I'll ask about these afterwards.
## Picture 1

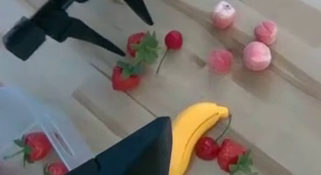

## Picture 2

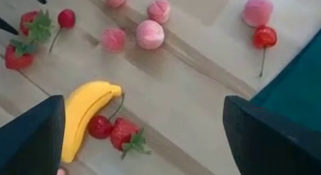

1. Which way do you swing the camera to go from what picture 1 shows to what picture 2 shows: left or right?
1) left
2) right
2)
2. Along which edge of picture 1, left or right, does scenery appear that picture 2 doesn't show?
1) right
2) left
2)
